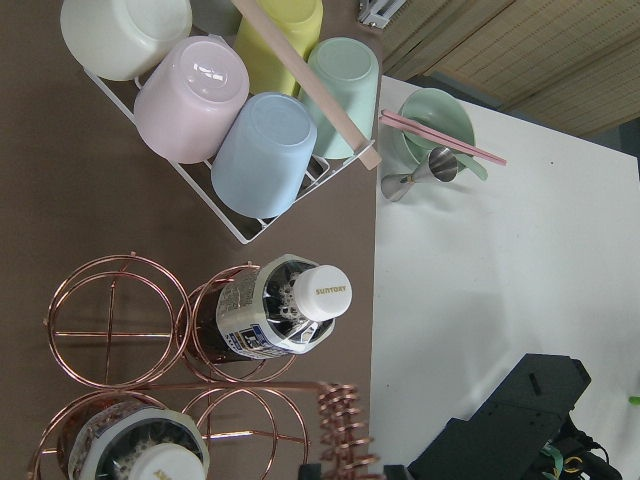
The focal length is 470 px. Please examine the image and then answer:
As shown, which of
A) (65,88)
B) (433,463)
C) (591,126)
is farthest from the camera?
(591,126)

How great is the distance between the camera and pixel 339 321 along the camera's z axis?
1.648 feet

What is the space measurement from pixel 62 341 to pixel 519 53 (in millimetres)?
1629

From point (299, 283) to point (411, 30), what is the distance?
3.643 feet

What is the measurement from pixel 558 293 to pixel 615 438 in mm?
268

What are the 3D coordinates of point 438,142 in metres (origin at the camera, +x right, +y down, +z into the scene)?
(0.166, -0.142, 0.657)

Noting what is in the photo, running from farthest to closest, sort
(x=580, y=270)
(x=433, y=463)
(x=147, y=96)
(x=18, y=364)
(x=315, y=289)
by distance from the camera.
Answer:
(x=580, y=270) > (x=433, y=463) > (x=18, y=364) > (x=147, y=96) > (x=315, y=289)

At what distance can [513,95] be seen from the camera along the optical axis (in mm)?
1790

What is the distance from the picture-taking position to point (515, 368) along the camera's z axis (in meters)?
0.690

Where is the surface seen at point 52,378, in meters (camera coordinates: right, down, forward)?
(-0.223, 0.113, 0.386)

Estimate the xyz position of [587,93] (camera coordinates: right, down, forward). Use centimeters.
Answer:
(97.8, -54.7, 169.8)

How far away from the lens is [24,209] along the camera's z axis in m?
0.397

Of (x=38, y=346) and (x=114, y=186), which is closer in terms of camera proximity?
(x=38, y=346)

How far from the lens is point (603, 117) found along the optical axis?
71.63 inches

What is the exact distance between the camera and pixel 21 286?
1.270 feet

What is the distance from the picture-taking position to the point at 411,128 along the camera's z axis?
2.094 ft

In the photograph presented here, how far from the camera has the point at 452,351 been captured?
26.84 inches

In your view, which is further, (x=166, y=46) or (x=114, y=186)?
(x=114, y=186)

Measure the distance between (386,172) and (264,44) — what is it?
13.07 inches

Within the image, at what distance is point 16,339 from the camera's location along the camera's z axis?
38.0cm

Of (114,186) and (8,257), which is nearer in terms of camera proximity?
(8,257)

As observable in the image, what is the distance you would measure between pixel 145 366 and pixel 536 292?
63.0cm

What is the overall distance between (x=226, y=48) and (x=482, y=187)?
1.811 ft
